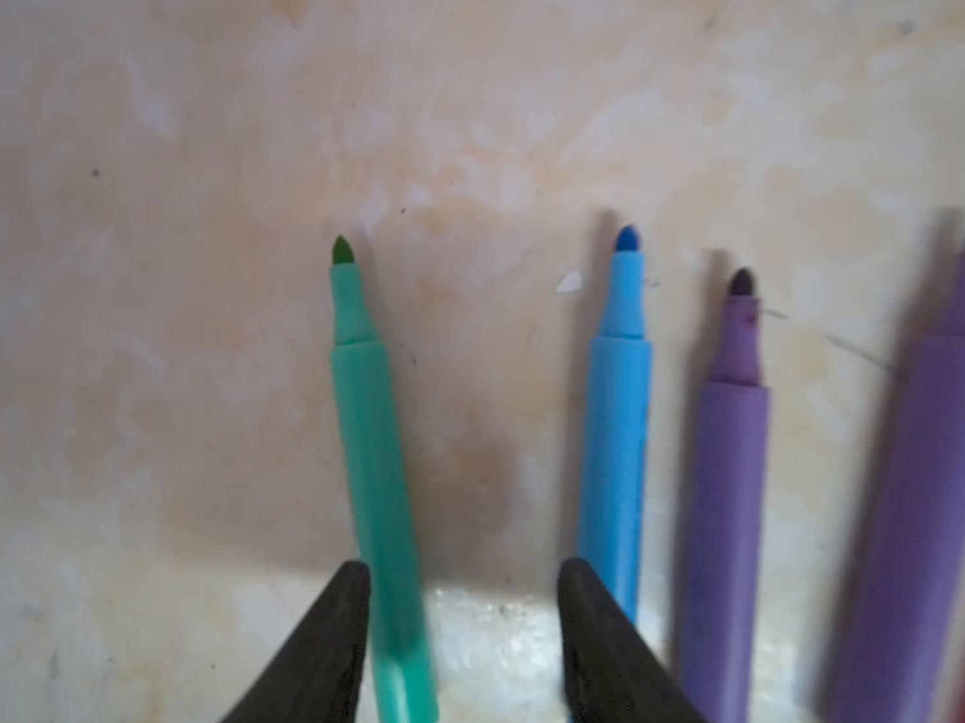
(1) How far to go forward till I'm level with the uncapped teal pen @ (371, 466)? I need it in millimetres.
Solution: Approximately 22 millimeters.
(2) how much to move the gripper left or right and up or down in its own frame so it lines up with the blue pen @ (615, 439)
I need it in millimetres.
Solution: 36 millimeters to the right, then 22 millimeters up.
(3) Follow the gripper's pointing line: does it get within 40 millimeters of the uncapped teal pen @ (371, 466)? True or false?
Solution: True.
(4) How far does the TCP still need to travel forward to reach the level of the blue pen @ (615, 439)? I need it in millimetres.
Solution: Approximately 19 millimeters.
